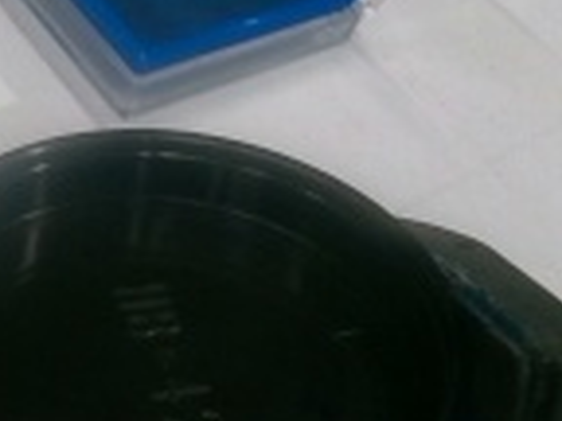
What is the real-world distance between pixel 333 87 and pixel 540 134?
2.61 inches

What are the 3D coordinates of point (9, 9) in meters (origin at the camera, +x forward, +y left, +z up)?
(0.219, 0.072, 0.054)

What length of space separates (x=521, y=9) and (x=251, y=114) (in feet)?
0.426

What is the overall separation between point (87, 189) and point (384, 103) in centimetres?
14.7

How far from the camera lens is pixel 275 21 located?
23.5cm

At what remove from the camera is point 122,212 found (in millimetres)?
124

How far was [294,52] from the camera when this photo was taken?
248mm

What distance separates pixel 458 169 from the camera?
25.0 centimetres

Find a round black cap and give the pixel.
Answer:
(165, 348)

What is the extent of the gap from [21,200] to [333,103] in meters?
0.143

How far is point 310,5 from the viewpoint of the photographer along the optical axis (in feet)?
0.801

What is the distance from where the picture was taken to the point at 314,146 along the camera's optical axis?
233mm

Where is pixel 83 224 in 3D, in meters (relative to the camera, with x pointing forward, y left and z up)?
(0.122, 0.029, -0.002)

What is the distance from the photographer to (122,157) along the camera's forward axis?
124 millimetres

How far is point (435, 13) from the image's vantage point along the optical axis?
29.6 centimetres
